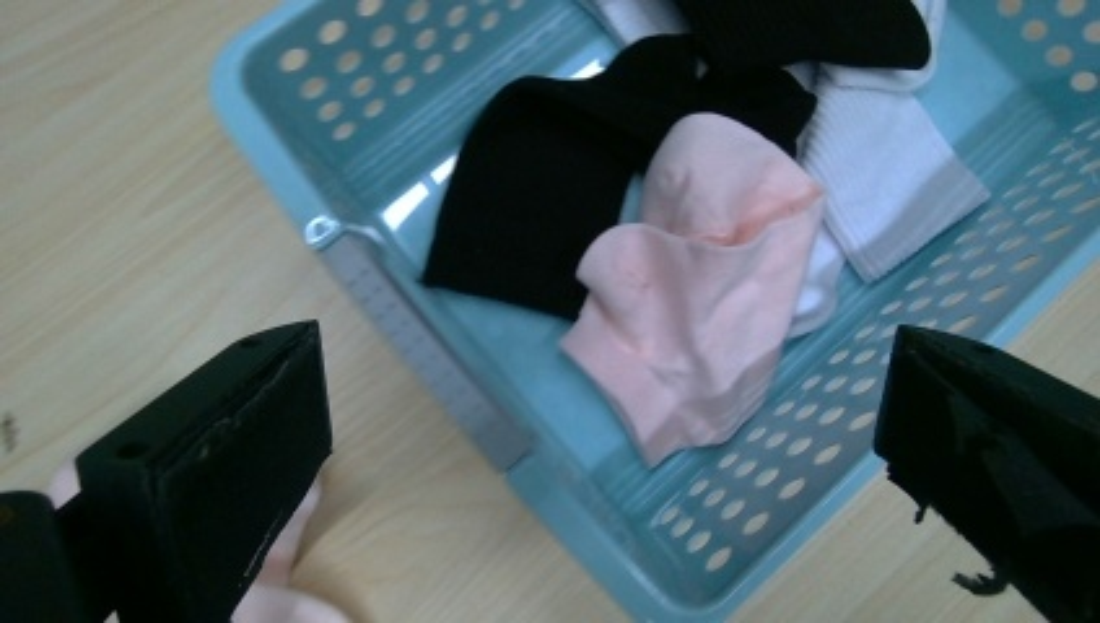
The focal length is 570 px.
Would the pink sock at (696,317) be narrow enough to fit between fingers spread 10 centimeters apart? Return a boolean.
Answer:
True
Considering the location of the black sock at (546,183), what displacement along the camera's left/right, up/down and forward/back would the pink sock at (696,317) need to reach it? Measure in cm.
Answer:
5.7 centimeters to the left; 5.7 centimeters up; 2.6 centimeters forward.
